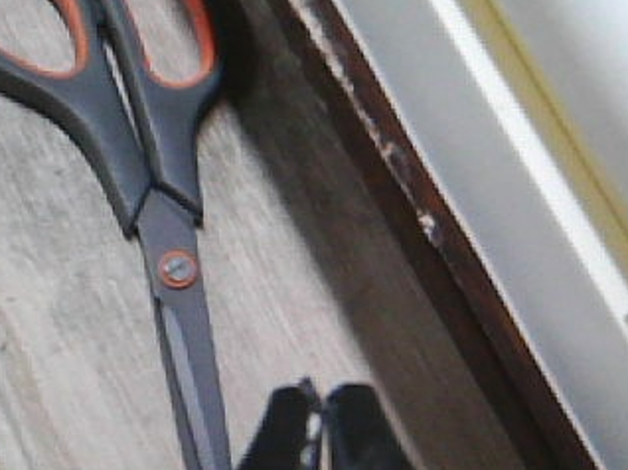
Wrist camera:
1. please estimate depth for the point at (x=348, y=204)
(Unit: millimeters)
293 millimeters
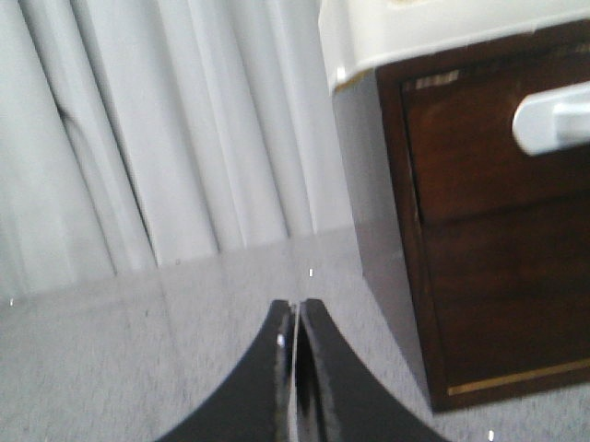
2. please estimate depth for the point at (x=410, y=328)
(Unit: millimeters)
298 millimeters
